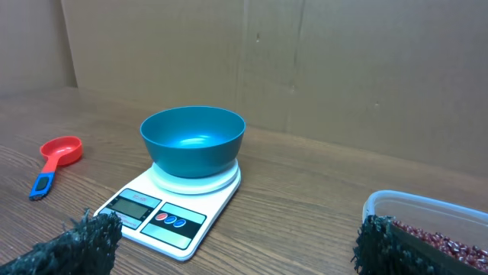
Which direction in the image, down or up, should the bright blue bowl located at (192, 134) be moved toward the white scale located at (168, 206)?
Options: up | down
down
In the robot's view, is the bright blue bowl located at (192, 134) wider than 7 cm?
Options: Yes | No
Yes
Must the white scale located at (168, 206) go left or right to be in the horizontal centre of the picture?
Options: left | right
right
